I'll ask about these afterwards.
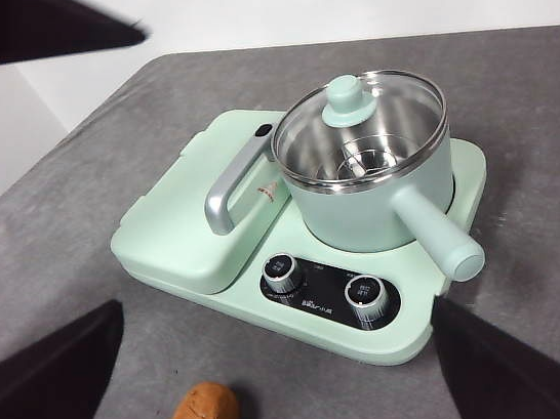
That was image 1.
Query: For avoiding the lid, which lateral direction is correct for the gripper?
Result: left
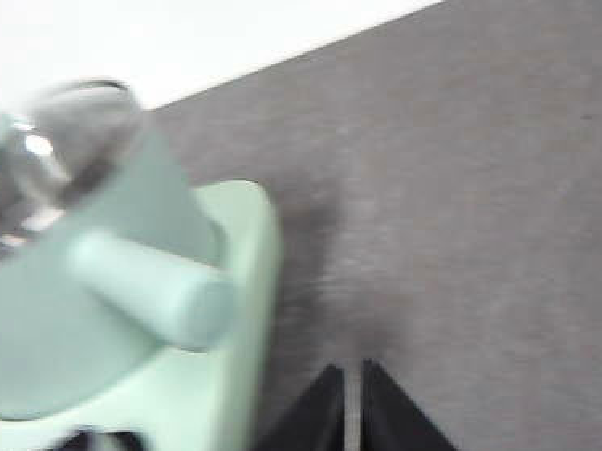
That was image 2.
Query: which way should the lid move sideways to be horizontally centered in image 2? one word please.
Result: right
